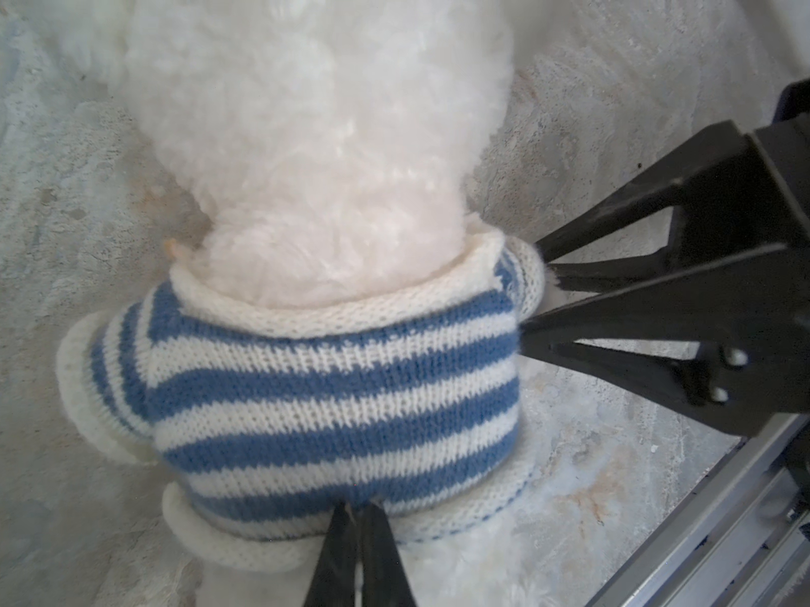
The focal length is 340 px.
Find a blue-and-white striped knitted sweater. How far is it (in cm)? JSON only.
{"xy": [298, 409], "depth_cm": 8.2}
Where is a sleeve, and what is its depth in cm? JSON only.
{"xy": [99, 357], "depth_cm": 9.9}
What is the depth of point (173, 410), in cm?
8.6
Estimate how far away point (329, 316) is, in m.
0.08
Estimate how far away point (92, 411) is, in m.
0.10
